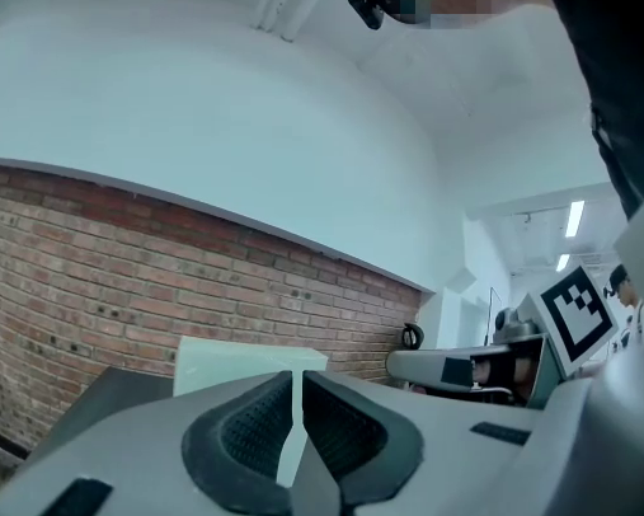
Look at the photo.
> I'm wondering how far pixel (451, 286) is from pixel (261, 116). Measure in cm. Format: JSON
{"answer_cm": 171.5}
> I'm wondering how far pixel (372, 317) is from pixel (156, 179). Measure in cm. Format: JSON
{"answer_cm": 128.4}
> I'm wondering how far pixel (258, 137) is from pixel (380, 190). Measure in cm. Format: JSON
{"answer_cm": 74.1}
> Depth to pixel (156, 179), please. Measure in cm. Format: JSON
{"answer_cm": 49.4}
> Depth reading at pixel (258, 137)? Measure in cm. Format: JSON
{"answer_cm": 72.7}
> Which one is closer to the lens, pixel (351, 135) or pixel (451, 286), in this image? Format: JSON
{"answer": "pixel (351, 135)"}
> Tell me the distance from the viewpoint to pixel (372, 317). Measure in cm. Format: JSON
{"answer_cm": 117.1}
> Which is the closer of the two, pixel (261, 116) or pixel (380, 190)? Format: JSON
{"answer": "pixel (261, 116)"}
